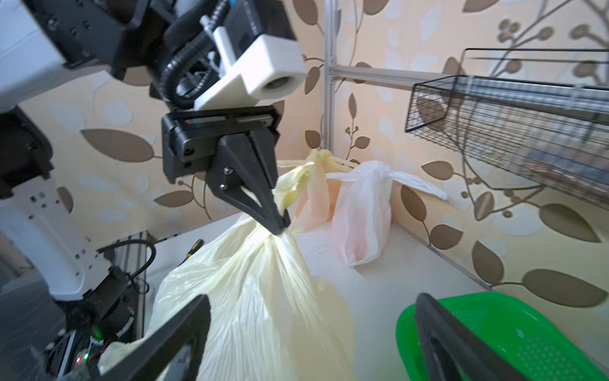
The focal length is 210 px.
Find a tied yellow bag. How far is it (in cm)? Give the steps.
Location: (318, 200)
Opposite edges: (313, 148), (328, 219)
Apparent size = √((328 − 313)² + (219 − 148)²) = 73 px
Physical size ≈ 22.4 cm
Distance from the camera = focal length × physical size ÷ apparent size = 210 × 22.4 ÷ 73 = 64.4 cm
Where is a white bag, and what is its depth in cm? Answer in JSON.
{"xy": [362, 212], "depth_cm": 54.5}
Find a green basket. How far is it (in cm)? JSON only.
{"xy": [521, 335], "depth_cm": 40.4}
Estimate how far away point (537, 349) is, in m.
0.384
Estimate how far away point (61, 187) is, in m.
0.580
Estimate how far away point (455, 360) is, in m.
0.073
